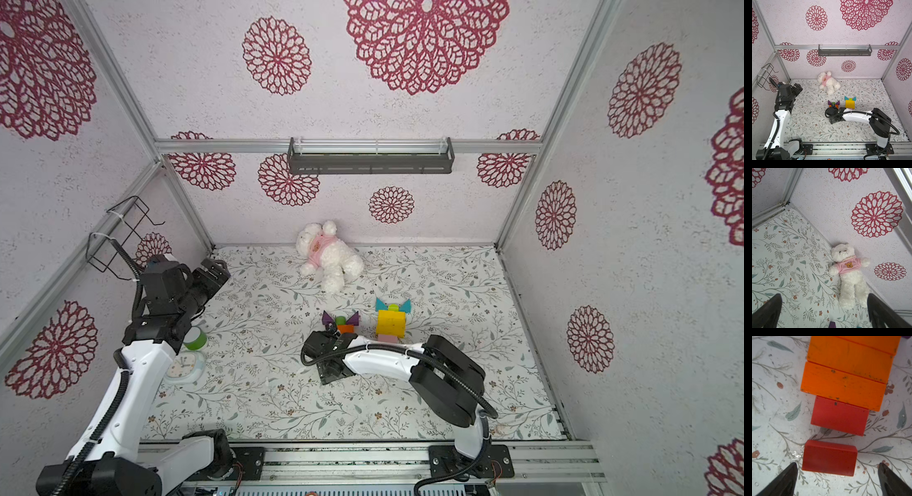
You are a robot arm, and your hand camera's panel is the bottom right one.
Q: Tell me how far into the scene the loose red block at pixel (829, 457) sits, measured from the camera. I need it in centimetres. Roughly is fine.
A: 11 centimetres
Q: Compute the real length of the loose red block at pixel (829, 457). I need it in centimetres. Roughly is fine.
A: 6 centimetres
